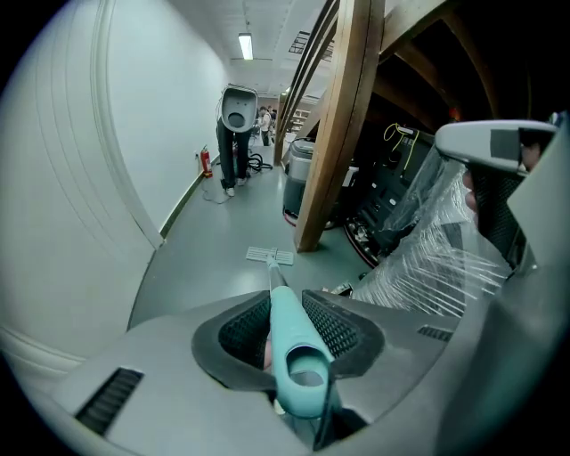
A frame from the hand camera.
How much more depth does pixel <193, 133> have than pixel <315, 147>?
82 cm
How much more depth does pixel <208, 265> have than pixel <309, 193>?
16 cm
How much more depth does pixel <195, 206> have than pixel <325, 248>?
32 cm
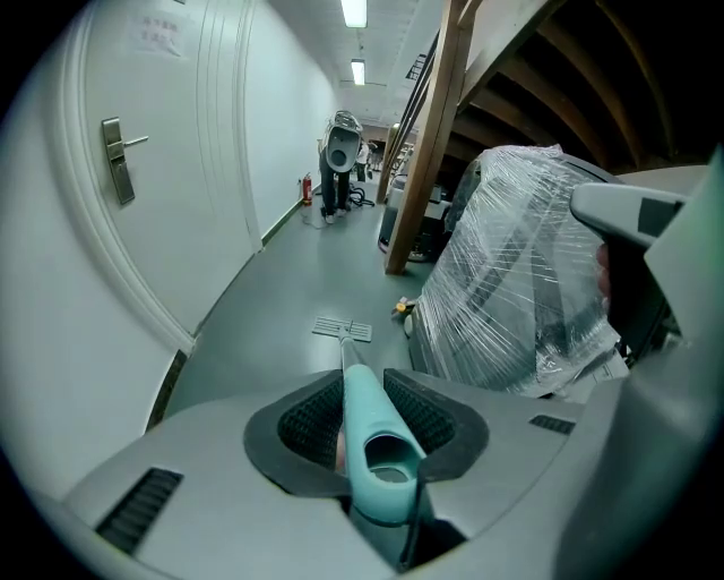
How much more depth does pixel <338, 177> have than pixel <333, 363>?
115 cm
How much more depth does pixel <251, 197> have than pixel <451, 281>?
57 cm
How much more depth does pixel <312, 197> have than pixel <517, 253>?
273 cm
